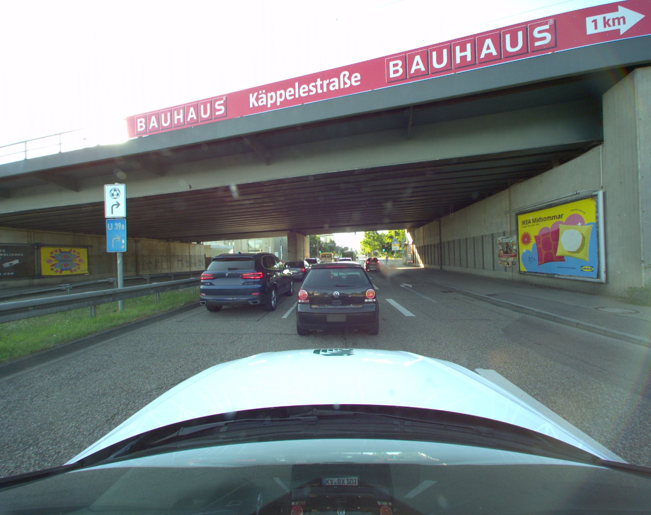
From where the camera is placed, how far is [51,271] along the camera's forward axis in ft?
71.1

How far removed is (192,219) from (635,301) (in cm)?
2399

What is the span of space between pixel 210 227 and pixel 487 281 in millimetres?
24621

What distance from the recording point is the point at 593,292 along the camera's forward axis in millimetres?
7714

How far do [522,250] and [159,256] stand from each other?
3942cm

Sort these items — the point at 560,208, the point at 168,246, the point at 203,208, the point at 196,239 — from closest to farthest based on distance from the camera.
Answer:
the point at 560,208 → the point at 203,208 → the point at 168,246 → the point at 196,239

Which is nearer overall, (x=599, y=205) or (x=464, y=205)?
(x=599, y=205)

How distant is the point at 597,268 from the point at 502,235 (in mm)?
5197

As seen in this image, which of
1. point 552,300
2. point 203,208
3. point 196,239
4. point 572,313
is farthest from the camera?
point 196,239

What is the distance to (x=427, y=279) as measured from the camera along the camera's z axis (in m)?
14.8

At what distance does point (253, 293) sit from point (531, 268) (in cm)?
1127

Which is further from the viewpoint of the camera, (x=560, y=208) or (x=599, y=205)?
(x=560, y=208)

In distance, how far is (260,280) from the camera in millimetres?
6552

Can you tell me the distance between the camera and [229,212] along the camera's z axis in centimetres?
1763

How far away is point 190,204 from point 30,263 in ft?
58.6

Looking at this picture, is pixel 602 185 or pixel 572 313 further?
pixel 602 185

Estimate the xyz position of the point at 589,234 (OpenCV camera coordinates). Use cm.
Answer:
(820, -68, 771)

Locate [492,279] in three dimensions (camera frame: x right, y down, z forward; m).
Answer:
(8.50, 1.20, 12.75)

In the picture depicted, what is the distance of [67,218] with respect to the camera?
17.6m

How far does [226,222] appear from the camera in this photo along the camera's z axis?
876 inches

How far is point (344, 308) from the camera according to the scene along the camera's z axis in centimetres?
441

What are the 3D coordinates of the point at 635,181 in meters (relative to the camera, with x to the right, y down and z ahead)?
(8.13, -1.97, 6.48)

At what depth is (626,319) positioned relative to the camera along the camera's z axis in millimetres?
5001
